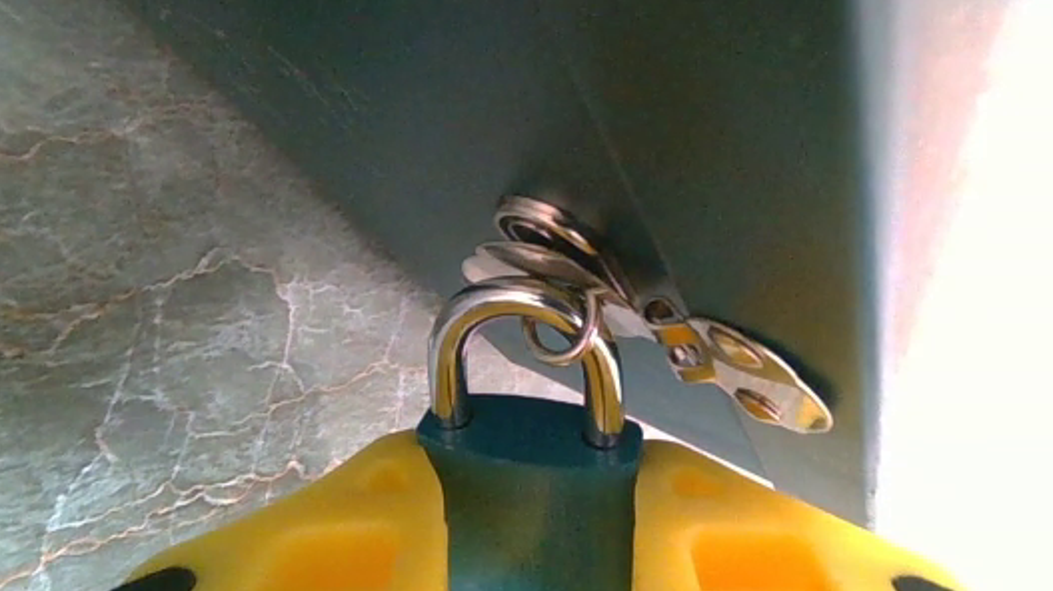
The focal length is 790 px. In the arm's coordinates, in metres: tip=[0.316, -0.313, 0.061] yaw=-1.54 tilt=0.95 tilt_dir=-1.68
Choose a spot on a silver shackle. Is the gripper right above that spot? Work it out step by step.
Silver shackle: pixel (448, 364)
Where the gripper would land: (282, 332)
Error right in the picture ≈ -0.005 m (measured in the arm's xy plane; from this camera angle, the point appears right of the landing spot)
Error up in the picture ≈ 0.020 m (measured in the arm's xy plane; from this camera angle, the point appears below the landing spot)
Picture right, in the arm's axes = (cos(yaw), sin(yaw)) = (cos(-1.54), sin(-1.54)) = (0.031, -1.000)
Picture up, in the arm's axes = (-sin(yaw), cos(yaw)) = (1.000, 0.031)
Move = error right × picture right + error up × picture up = -0.005 × (0.031, -1.000) + 0.020 × (1.000, 0.031) = (0.020, 0.006) m
Goal = tip + move = (0.316, -0.313) + (0.020, 0.006) = (0.336, -0.307) m
Distance to move = √(0.020² + 0.006²) = 0.021 m
Lined up (within 0.02 m)? 0.021 ≥ 0.02, so no
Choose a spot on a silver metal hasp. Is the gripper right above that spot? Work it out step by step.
Silver metal hasp: pixel (730, 366)
Where the gripper would land: (282, 332)
Error right in the picture ≈ 0.009 m
Error up in the picture ≈ 0.023 m (measured in the arm's xy plane; from this camera angle, the point appears below the landing spot)
Picture right, in the arm's axes = (cos(yaw), sin(yaw)) = (cos(-1.54), sin(-1.54)) = (0.031, -1.000)
Picture up, in the arm's axes = (-sin(yaw), cos(yaw)) = (1.000, 0.031)
Move = error right × picture right + error up × picture up = 0.009 × (0.031, -1.000) + 0.023 × (1.000, 0.031) = (0.023, -0.008) m
Goal = tip + move = (0.316, -0.313) + (0.023, -0.008) = (0.339, -0.321) m
Distance to move = √(0.023² + (-0.008)²) = 0.024 m
Lined up (within 0.02 m)? 0.024 ≥ 0.02, so no
